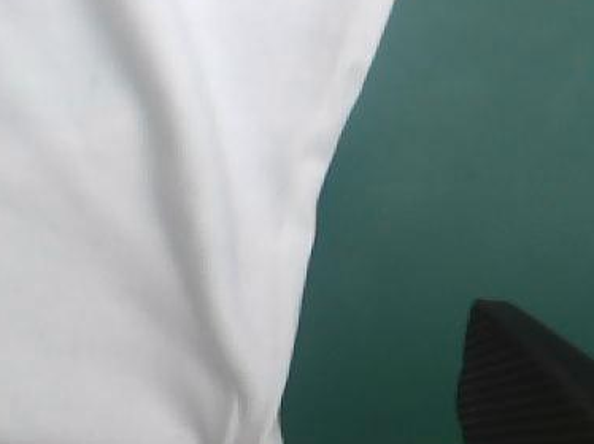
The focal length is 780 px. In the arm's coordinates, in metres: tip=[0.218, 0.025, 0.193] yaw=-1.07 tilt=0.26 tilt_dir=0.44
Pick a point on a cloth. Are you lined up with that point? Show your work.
Cloth: pixel (38, 54)
Spot straight below the gripper: (208, 216)
Offset right in the picture ≈ -0.050 m
Offset up in the picture ≈ 0.047 m
Picture right, in the arm's axes = (cos(yaw), sin(yaw)) = (cos(-1.07), sin(-1.07)) = (0.480, -0.877)
Picture up, in the arm's axes = (-sin(yaw), cos(yaw)) = (0.877, 0.480)
Move = offset right × picture right + offset up × picture up = -0.050 × (0.480, -0.877) + 0.047 × (0.877, 0.480) = (0.017, 0.066) m
New position = tip + move = (0.218, 0.025) + (0.017, 0.066) = (0.235, 0.091) m
Length of the move = √(0.017² + 0.066²) = 0.068 m
Lined up (within 0.02 m)? 0.068 ≥ 0.02, so no
